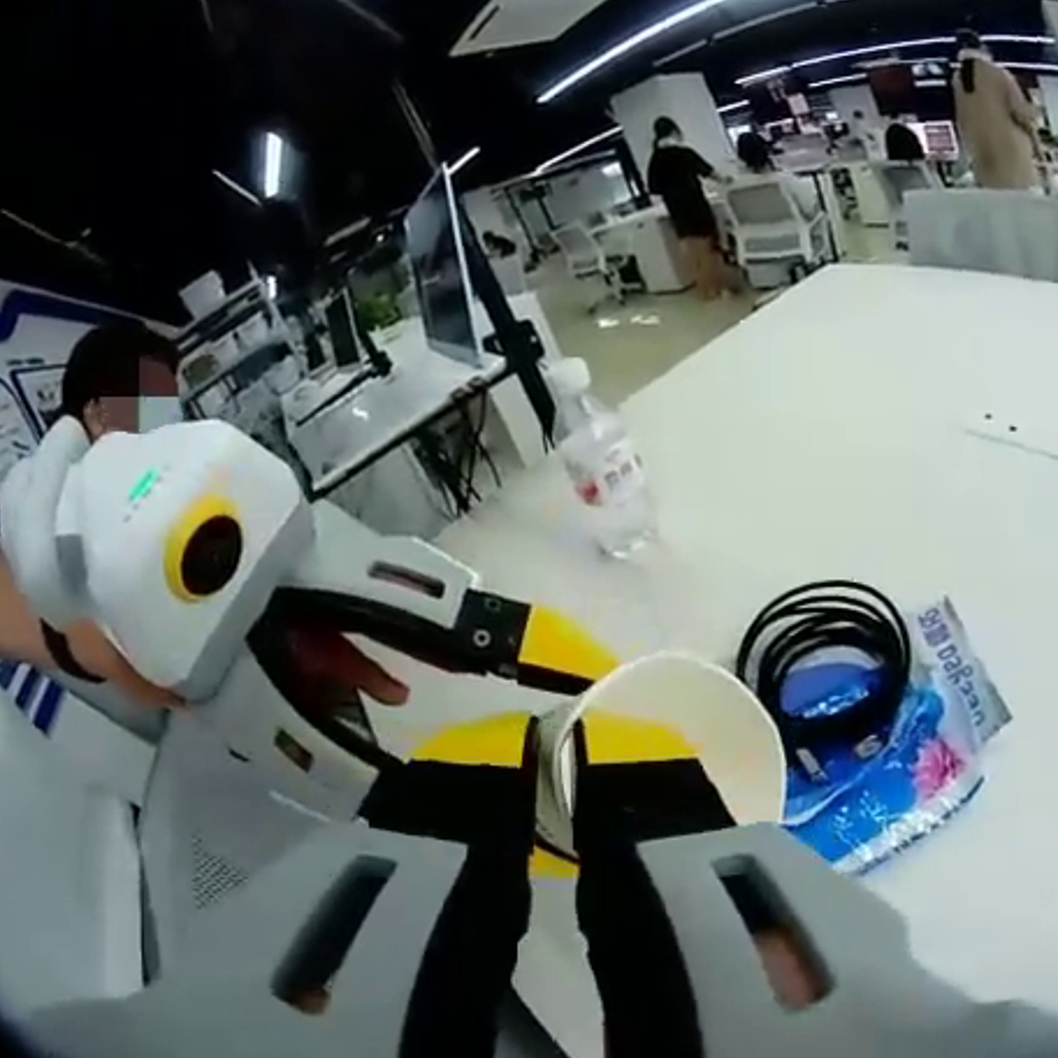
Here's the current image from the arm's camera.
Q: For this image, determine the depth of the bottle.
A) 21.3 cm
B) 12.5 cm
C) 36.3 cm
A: C
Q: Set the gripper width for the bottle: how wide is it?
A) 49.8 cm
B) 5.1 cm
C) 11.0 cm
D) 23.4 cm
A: B
